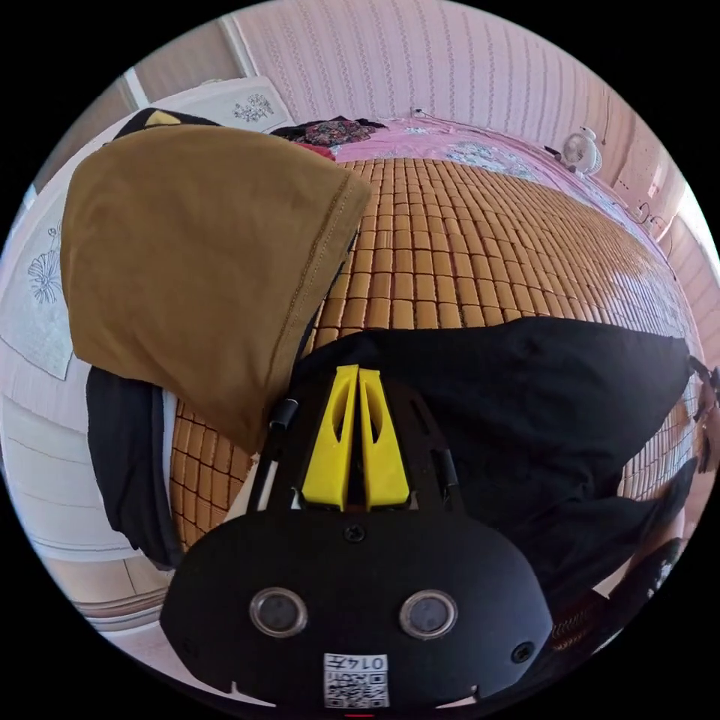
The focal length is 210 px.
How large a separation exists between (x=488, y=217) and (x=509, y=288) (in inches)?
6.55

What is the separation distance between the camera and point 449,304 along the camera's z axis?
21.2cm

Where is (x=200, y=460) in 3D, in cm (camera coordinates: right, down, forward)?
(-18.7, 10.7, 18.7)

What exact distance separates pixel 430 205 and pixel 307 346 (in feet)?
1.011

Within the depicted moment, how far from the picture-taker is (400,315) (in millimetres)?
213

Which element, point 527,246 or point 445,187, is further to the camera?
point 445,187

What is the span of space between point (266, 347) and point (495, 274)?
0.269 metres

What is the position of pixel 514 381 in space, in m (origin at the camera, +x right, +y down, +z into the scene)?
(0.143, 0.013, 0.169)

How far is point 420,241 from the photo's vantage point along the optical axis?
250 millimetres

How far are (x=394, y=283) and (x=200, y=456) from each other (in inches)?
11.93

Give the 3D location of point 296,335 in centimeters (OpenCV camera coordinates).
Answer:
(-4.8, -2.3, 14.9)

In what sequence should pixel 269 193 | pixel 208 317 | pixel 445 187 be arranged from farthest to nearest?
pixel 445 187, pixel 208 317, pixel 269 193

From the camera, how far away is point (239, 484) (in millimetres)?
173

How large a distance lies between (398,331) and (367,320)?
0.117ft

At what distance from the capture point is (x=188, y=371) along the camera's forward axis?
139 millimetres

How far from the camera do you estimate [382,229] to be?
268mm

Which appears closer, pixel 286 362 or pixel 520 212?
pixel 286 362

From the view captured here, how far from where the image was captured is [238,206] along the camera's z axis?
0.326ft

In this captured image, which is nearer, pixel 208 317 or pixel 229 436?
pixel 208 317

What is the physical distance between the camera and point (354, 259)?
251mm

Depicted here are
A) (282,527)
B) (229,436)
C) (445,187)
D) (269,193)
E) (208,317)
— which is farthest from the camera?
(445,187)

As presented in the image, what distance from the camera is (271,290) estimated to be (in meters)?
0.129

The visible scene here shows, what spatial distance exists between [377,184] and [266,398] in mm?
437
